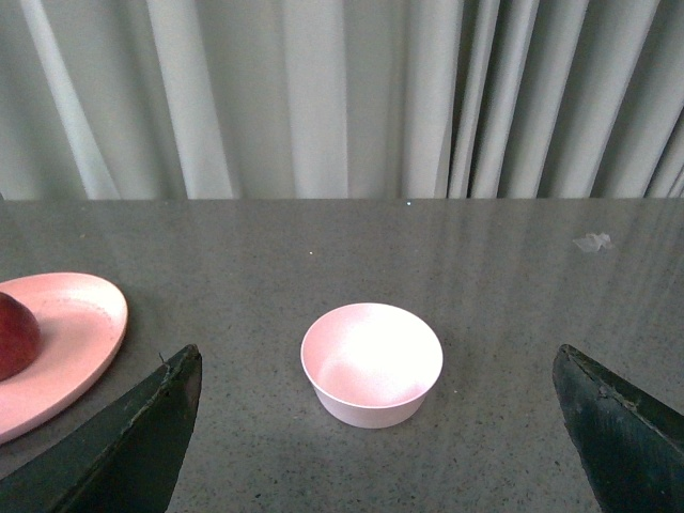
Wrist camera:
Pick the farther one: the spot at pixel 611,477 or the spot at pixel 224,98.
Answer: the spot at pixel 224,98
Check whether the distance from the camera to the spot at pixel 162,74 exceeds 200 centimeters. Reply YES or NO.
Answer: NO
Find the distance between the spot at pixel 329,295 and the camera. Use centimeters.
Answer: 50.4 centimeters
